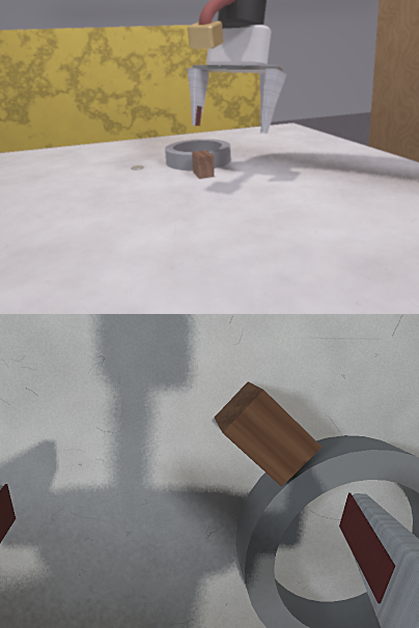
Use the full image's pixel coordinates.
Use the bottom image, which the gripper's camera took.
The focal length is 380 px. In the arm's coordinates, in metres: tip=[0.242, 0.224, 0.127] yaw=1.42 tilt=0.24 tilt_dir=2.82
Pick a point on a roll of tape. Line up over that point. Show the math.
Roll of tape: pixel (320, 475)
Where the gripper would land: (177, 447)
Gap right in the image: about 0.056 m
Gap up in the image: about -0.005 m
Image right, in the arm's axes = (cos(yaw), sin(yaw)) = (cos(1.42), sin(1.42)) = (0.150, 0.989)
Image up, in the arm's axes = (-sin(yaw), cos(yaw)) = (-0.989, 0.150)
Move = gap right * image right + gap up * image up = 0.056 * (0.150, 0.989) + (-0.005) * (-0.989, 0.150) = (0.013, 0.055) m
Target = tip + move = (0.242, 0.224) + (0.013, 0.055) = (0.255, 0.279) m
Length of the move = sqrt(0.013^2 + 0.055^2) = 0.057 m
Lined up already (within 0.02 m)? 0.057 >= 0.02, so no
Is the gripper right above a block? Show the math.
Block: pixel (266, 433)
Where the gripper would land: (177, 447)
Gap right in the image: about 0.031 m
Gap up in the image: about 0.014 m
Image right, in the arm's axes = (cos(yaw), sin(yaw)) = (cos(1.42), sin(1.42)) = (0.150, 0.989)
Image up, in the arm's axes = (-sin(yaw), cos(yaw)) = (-0.989, 0.150)
Move = gap right * image right + gap up * image up = 0.031 * (0.150, 0.989) + 0.014 * (-0.989, 0.150) = (-0.009, 0.033) m
Target = tip + move = (0.242, 0.224) + (-0.009, 0.033) = (0.233, 0.257) m
Length of the move = sqrt((-0.009)^2 + 0.033^2) = 0.034 m
Lined up (within 0.02 m)? 0.034 >= 0.02, so no
